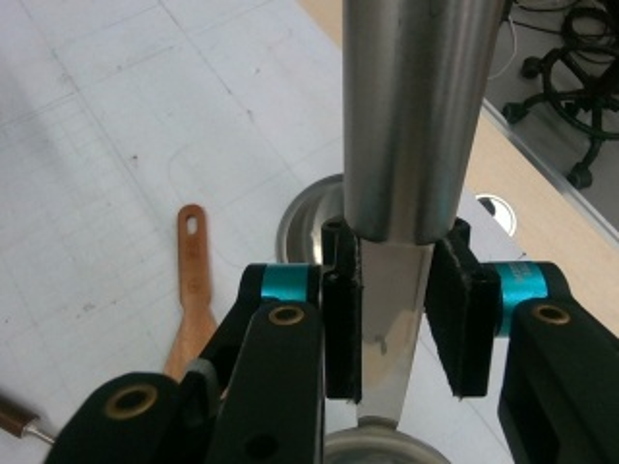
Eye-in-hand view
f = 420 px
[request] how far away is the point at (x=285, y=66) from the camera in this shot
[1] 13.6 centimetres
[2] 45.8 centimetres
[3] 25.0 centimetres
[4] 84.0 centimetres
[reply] 2
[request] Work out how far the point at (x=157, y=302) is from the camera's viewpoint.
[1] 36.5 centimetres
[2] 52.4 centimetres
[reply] 1
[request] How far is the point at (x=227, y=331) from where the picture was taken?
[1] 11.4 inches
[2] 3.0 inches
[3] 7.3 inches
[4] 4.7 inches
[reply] 2
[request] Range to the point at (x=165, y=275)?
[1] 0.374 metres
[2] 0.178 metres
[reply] 1
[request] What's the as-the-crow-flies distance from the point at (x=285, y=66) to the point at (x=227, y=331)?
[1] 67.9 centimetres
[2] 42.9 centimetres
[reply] 2
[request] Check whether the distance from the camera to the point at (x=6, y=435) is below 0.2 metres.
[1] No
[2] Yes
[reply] 1
